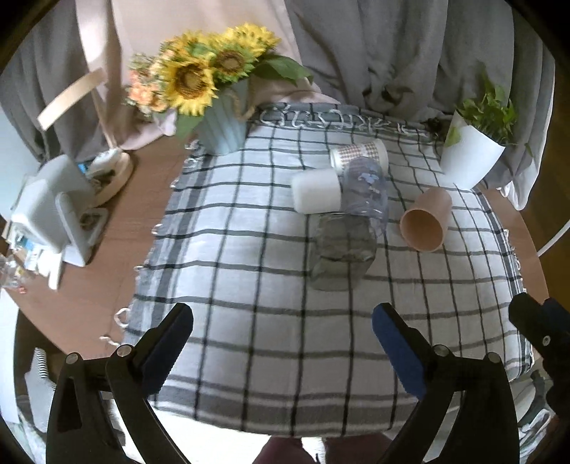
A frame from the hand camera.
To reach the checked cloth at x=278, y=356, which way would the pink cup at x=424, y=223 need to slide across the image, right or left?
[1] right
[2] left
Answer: 2
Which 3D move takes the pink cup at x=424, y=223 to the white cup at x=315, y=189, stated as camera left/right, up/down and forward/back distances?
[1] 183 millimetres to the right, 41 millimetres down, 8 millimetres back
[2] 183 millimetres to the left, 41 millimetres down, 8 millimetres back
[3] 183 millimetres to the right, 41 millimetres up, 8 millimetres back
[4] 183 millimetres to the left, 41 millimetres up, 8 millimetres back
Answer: 4
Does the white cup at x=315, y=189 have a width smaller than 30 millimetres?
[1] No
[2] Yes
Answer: 1
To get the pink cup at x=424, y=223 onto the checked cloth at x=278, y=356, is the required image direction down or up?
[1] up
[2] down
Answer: 2
